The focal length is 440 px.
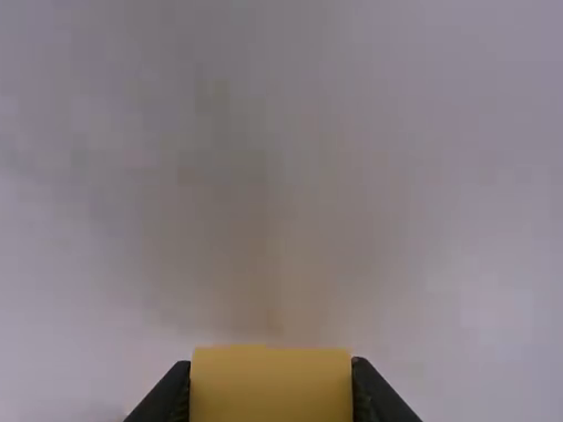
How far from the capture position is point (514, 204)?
11.0cm

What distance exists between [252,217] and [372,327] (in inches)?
2.02

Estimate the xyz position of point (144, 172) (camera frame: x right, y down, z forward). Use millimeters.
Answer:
(-33, -9, 104)

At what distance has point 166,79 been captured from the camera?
0.094m

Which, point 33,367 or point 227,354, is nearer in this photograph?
point 227,354

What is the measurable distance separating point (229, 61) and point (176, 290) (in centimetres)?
6.4

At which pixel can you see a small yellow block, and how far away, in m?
(272, 413), 0.081 m

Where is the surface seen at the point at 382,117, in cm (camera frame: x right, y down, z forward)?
(2.3, -2.1, 9.9)

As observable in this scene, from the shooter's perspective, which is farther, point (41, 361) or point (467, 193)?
point (41, 361)

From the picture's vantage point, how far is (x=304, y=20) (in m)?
0.089

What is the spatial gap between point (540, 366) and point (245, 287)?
9.8 centimetres

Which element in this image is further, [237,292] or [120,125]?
[237,292]

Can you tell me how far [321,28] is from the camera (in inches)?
3.52

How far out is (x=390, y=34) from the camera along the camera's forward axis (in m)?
0.090

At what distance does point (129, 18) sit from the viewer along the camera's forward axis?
8.8 centimetres

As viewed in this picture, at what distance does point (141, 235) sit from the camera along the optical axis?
11.3cm

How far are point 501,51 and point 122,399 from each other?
149 millimetres

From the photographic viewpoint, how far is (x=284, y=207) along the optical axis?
109 mm
